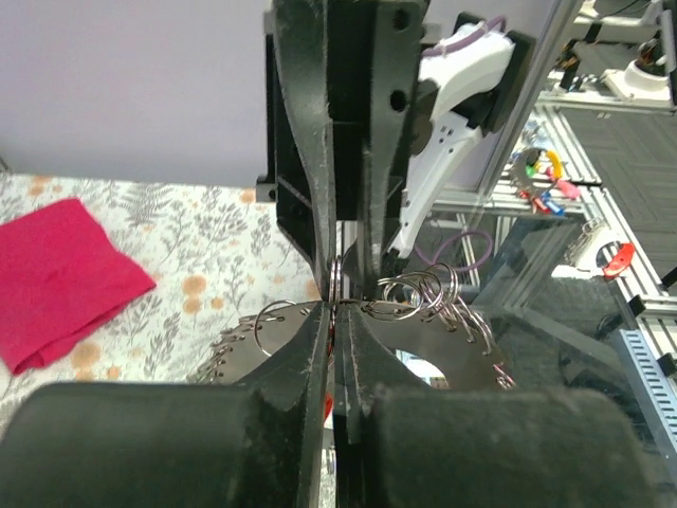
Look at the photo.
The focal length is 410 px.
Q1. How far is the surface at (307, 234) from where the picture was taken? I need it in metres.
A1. 0.183 m

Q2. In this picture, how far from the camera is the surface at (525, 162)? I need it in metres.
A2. 0.937 m

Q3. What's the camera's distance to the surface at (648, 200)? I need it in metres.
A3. 2.273 m

